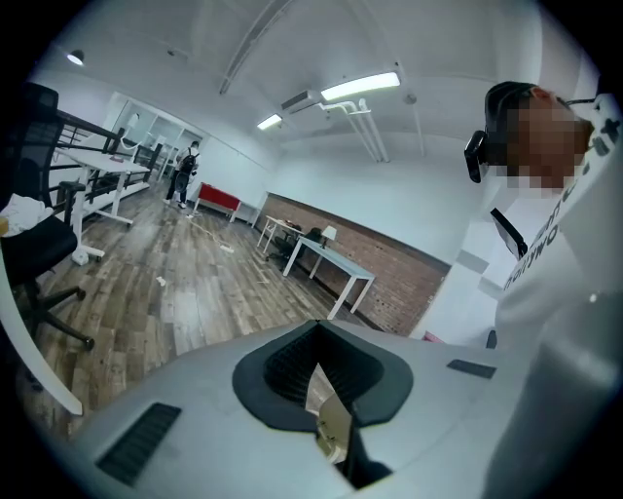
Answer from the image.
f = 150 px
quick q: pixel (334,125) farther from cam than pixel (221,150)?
no

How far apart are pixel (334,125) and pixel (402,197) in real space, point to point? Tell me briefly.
About 206cm, straight-line.

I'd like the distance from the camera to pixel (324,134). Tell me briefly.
Around 294cm.

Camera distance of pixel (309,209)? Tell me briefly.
Approximately 356cm.

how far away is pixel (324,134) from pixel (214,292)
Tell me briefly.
It's about 376cm.

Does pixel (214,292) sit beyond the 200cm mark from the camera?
no

